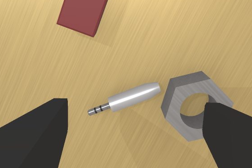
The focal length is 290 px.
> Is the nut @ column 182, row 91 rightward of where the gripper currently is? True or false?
true
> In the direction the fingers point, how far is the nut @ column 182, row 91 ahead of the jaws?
approx. 38 millimetres
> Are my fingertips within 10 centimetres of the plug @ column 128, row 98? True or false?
true
